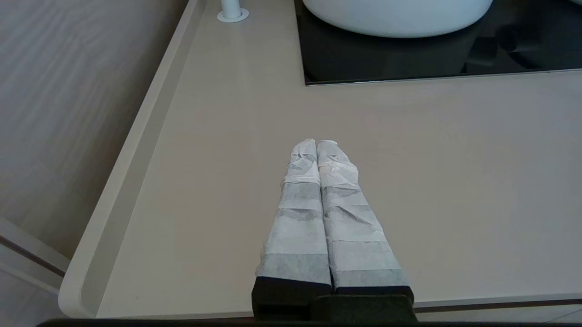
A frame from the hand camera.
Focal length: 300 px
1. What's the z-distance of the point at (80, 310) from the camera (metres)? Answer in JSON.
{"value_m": 0.221}
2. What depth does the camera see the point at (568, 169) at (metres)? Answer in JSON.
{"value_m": 0.292}
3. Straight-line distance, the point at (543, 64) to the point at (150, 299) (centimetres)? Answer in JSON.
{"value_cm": 53.3}
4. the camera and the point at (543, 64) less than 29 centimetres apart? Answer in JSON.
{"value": false}
